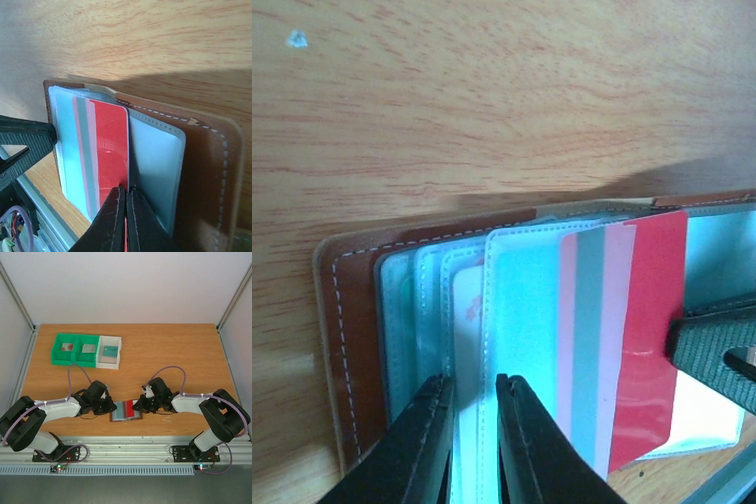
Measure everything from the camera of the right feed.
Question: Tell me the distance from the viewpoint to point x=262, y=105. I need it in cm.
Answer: 6.8

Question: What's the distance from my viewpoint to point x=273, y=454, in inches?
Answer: 3.3

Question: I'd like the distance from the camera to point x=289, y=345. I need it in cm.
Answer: 8.0

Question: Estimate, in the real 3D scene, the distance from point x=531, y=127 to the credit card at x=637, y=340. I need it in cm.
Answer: 7.2

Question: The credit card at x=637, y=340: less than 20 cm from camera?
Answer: Yes

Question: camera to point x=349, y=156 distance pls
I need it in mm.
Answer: 80

